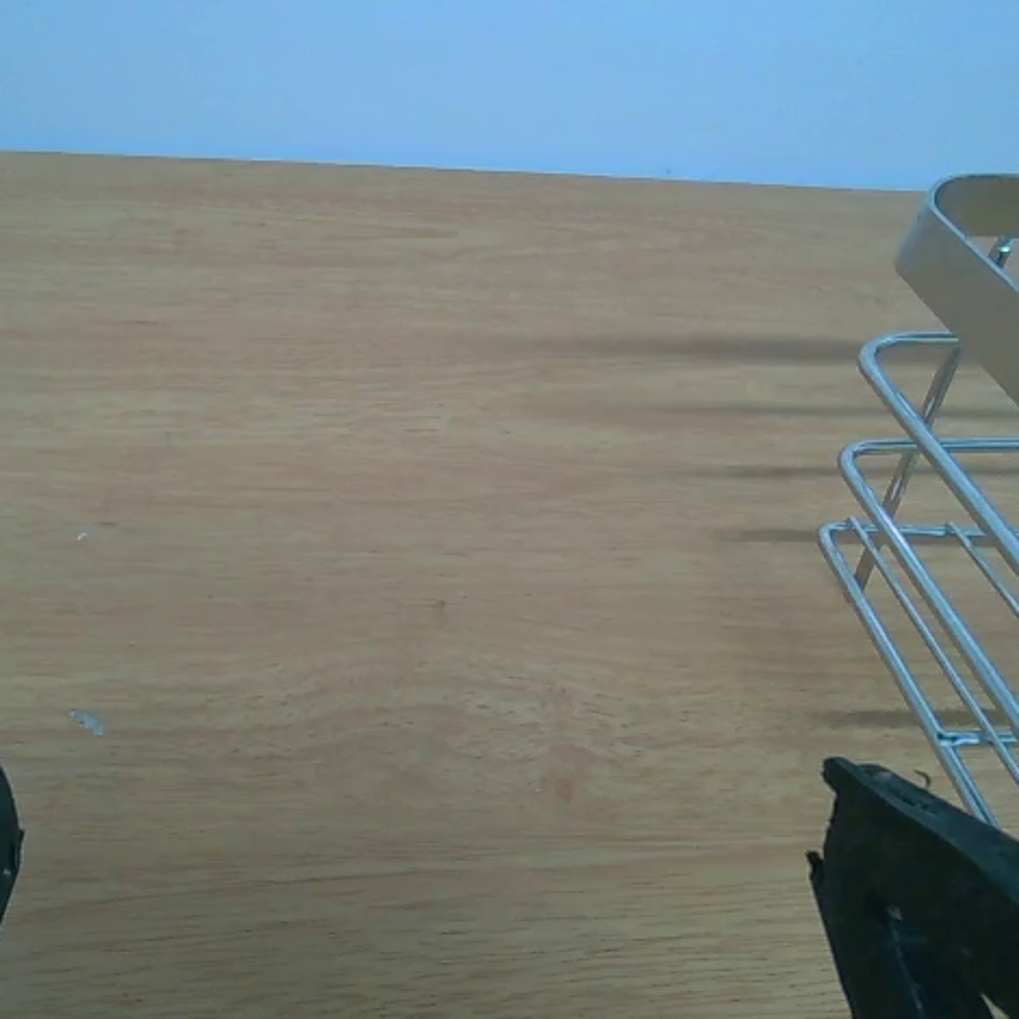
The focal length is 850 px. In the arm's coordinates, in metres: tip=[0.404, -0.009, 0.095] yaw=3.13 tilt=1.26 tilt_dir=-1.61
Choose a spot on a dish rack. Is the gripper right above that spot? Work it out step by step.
Dish rack: at (968, 586)
Going straight down, the gripper lands: below the image
Error right in the image ≈ 0.171 m
Error up in the image ≈ 0.122 m
Image right, in the arm's axes = (cos(yaw), sin(yaw)) = (cos(3.13), sin(3.13)) = (-1.000, 0.012)
Image up, in the arm's axes = (-sin(yaw), cos(yaw)) = (-0.012, -1.000)
Move = error right · image right + error up · image up = 0.171 · (-1.000, 0.012) + 0.122 · (-0.012, -1.000) = (-0.172, -0.120) m
Goal = tip + move = (0.404, -0.009) + (-0.172, -0.120) = (0.232, -0.129) m
Length of the move = √((-0.172)² + (-0.120)²) = 0.210 m
Lined up (within 0.02 m)? 0.210 ≥ 0.02, so no
